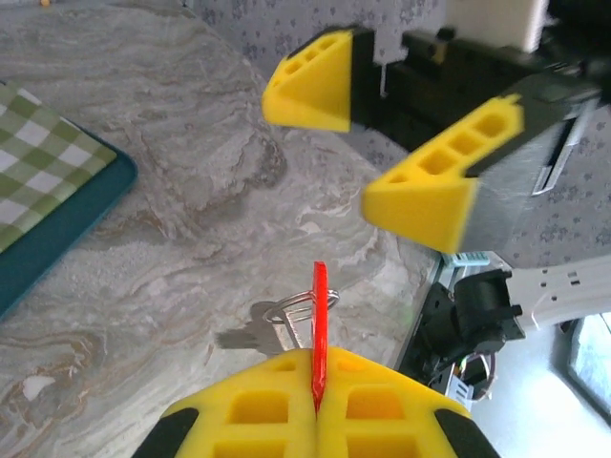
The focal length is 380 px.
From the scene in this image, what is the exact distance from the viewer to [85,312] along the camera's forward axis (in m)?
0.361

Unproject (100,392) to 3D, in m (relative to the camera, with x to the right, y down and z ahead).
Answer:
(-0.188, 0.146, 0.332)

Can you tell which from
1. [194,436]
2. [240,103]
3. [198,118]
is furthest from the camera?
[240,103]

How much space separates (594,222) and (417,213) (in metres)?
0.701

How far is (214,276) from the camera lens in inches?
17.52

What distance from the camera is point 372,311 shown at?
0.527 meters

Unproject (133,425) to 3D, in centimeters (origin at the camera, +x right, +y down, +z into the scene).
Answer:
(-15.8, 17.5, 33.1)

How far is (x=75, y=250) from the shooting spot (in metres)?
0.387

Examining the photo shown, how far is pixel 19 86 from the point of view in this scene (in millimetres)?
459

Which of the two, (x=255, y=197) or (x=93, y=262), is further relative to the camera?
(x=255, y=197)

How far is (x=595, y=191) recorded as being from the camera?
0.630 m

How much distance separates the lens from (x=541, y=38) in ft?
0.620

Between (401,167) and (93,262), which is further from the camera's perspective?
(93,262)

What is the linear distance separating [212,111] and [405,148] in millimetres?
449

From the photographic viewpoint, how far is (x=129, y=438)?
0.325 metres

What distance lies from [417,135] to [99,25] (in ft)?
1.968

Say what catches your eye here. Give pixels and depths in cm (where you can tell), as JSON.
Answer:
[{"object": "red tag", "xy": [320, 310], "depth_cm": 8.8}, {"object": "keyring", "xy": [284, 305]}]

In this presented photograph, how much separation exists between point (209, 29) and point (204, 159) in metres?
0.340
